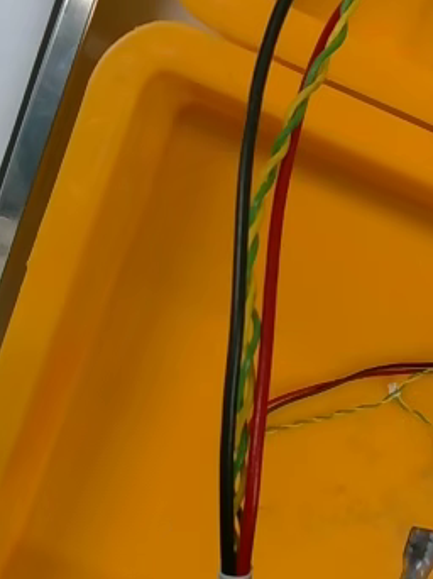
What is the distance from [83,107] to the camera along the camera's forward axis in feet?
0.714

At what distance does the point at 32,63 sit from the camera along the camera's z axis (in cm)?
27.9

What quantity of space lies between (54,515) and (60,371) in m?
0.089

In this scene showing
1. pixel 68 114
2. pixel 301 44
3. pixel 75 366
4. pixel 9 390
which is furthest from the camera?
pixel 75 366

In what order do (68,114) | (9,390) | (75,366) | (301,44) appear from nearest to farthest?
(301,44) < (9,390) < (68,114) < (75,366)

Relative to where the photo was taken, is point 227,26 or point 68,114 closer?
point 227,26

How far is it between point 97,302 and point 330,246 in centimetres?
10.3

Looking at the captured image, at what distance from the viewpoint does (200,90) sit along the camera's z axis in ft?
0.728

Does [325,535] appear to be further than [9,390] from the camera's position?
Yes

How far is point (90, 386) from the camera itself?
30.6cm

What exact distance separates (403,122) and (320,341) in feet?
0.364

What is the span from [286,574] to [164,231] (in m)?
0.173

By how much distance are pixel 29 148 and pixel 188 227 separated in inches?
2.82

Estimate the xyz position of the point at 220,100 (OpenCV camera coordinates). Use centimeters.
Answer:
(0.2, -6.3, 22.7)

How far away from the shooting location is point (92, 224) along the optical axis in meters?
0.226

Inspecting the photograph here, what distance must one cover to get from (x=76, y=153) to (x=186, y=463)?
0.511ft

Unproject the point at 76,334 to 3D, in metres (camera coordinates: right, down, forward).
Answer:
(-0.058, 0.019, 0.279)

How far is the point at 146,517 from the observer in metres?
0.316

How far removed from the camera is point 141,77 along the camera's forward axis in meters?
0.214

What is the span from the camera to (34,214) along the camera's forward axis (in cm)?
28.5

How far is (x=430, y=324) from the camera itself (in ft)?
0.936

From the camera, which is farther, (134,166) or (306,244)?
(306,244)

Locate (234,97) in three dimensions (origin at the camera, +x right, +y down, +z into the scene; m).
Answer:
(0.006, -0.061, 0.215)
